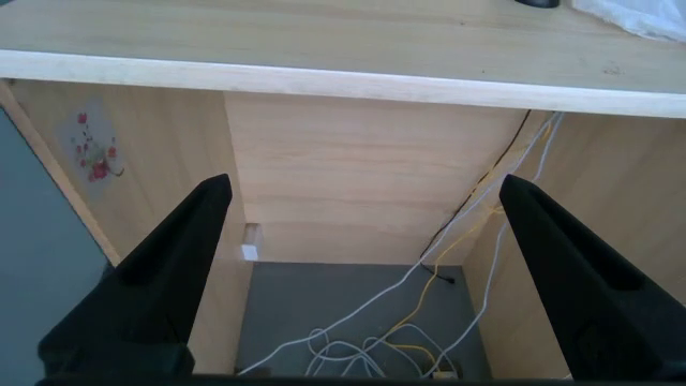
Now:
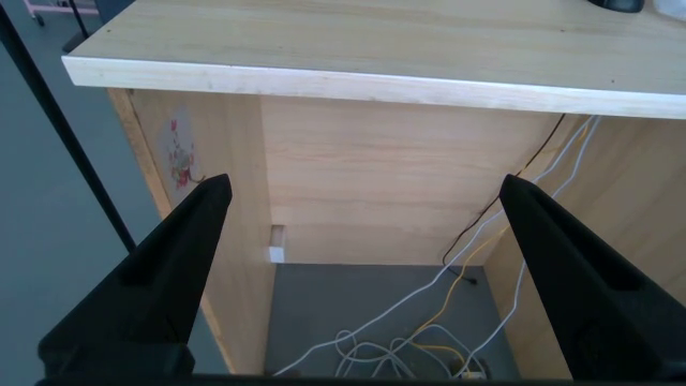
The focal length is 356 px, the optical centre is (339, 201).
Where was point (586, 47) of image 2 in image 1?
[479, 39]
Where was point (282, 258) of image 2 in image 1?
[255, 257]
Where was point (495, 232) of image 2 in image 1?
[465, 231]
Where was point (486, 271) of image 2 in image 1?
[464, 271]
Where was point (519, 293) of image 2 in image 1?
[489, 291]
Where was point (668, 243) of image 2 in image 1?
[621, 242]
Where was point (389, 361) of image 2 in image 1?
[361, 360]
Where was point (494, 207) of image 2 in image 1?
[467, 206]
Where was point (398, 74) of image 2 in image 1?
[259, 64]
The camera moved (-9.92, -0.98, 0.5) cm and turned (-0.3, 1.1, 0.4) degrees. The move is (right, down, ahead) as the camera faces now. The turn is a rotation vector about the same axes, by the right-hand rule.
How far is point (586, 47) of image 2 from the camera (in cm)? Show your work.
Same point in image 1: (479, 39)
Lens distortion: small
Corrected for the turn = (479, 39) rotated by (0.3, -1.1, -0.4) degrees = (470, 37)
Shift in x = 470 - 586 = -116 px
Pixels from centre = 470 - 339 = 131 px
Depth = (focal length · move right - pixels from centre · move ahead) / shift = (356 · (-9.92) - 131 · 0.5) / (-116) = (-3531.52 - 65.5) / (-116) = -3597.02 / (-116) = 31.0 cm
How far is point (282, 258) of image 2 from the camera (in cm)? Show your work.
Same point in image 1: (255, 257)
Lens distortion: small
Corrected for the turn = (255, 257) rotated by (0.3, -1.1, -0.4) degrees = (248, 256)
Shift in x = 248 - 282 = -34 px
Pixels from centre = 248 - 339 = -91 px
Depth = (focal length · move right - pixels from centre · move ahead) / shift = (356 · (-9.92) - (-91) · 0.5) / (-34) = (-3531.52 - (-45.5)) / (-34) = -3486.02 / (-34) = 102.5 cm
